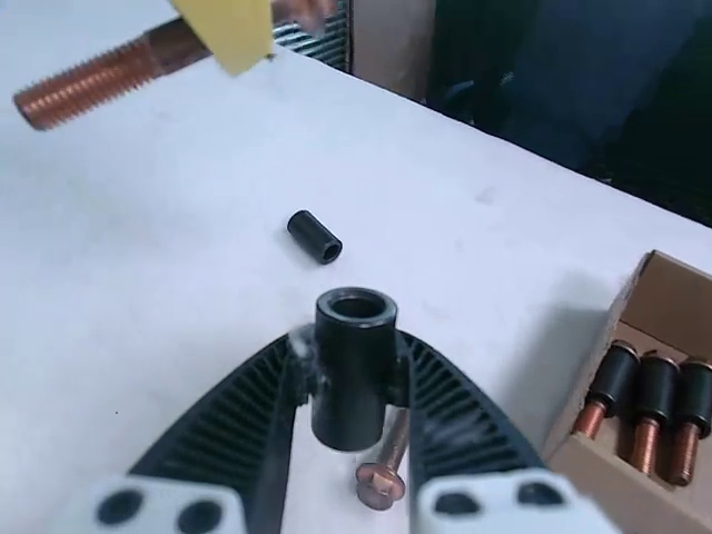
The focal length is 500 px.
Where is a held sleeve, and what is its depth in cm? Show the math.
Pixel: (355, 356)
Endpoints: (353, 451), (356, 287)
Span in the image = √((356 - 353)² + (451 - 287)²) = 164 px
Physical span ≈ 4.1 cm
Distance from the camera = focal length · physical span / span in the image = 500 · 4.1 / 164 = 12.5 cm
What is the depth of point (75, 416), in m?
0.204
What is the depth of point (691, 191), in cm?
53.0
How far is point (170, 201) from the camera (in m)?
0.310
